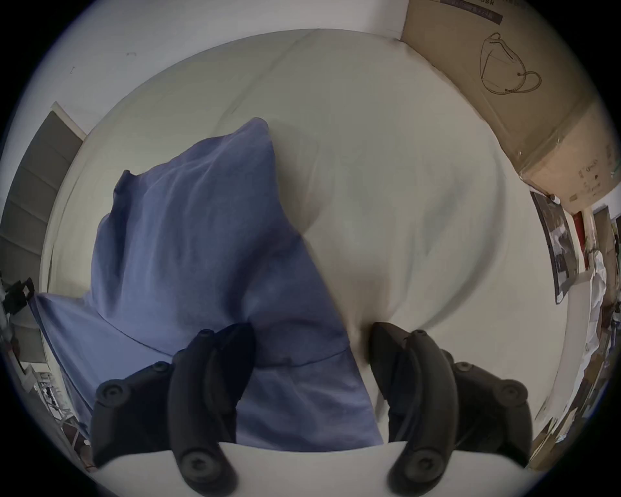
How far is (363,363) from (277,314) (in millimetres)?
55

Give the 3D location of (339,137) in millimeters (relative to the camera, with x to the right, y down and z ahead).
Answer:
(22, -84, 122)

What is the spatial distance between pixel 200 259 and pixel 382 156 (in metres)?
0.144

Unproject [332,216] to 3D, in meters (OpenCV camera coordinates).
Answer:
(0.013, -0.019, 0.106)

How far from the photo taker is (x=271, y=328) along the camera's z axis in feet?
0.304

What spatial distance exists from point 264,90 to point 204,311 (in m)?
0.216

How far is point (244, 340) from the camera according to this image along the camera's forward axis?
9.2cm

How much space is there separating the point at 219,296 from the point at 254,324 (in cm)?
2.8

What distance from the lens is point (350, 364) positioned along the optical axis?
8.6cm

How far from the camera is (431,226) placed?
103 millimetres

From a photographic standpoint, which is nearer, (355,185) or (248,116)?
(355,185)

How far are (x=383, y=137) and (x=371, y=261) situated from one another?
10.2cm

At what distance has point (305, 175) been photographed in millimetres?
113

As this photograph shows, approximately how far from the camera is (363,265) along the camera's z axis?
0.322 feet

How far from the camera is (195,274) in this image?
103 mm

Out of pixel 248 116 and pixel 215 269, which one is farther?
pixel 248 116

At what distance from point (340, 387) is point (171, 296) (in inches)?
4.56

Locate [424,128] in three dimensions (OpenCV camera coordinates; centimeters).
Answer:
(10.9, -11.4, 12.8)

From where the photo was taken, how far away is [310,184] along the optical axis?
0.111 meters

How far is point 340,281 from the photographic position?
9.6 centimetres

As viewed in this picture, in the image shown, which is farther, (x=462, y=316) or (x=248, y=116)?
(x=248, y=116)
